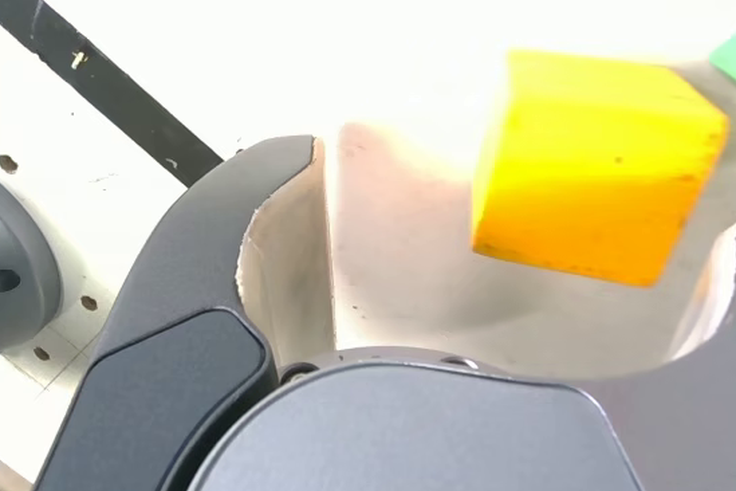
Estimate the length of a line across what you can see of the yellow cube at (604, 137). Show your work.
True size: about 5.3 cm
Opposite edges: (576, 273), (620, 61)
Apparent size = sqrt((620 - 576)^2 + (273 - 61)^2) = 217 px
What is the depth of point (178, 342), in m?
0.069
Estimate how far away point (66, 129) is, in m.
0.190
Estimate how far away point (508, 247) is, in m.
0.119
